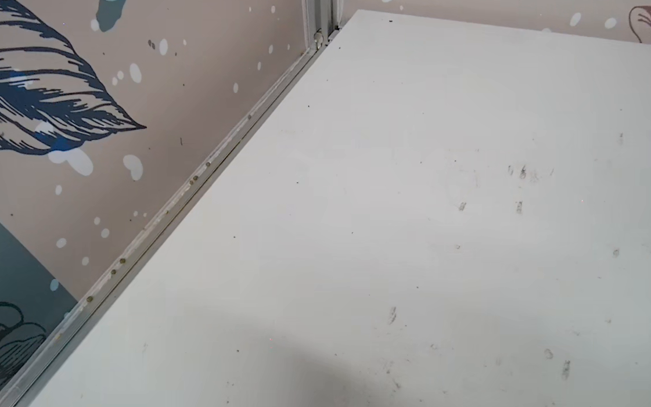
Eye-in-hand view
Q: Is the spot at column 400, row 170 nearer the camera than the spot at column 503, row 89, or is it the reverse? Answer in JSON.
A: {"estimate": "spot at column 400, row 170"}
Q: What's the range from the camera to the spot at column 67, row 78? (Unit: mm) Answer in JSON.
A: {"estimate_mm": 277}
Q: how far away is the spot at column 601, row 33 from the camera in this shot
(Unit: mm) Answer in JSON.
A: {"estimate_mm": 475}
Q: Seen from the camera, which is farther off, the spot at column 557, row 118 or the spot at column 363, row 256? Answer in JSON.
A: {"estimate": "spot at column 557, row 118"}
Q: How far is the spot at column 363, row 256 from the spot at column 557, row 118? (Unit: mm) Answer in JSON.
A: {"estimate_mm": 220}
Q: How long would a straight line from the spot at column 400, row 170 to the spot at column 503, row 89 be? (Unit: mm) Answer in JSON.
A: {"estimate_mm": 146}
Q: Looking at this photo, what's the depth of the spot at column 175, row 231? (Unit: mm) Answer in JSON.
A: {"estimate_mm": 315}
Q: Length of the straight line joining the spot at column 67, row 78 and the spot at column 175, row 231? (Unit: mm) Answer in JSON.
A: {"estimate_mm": 131}
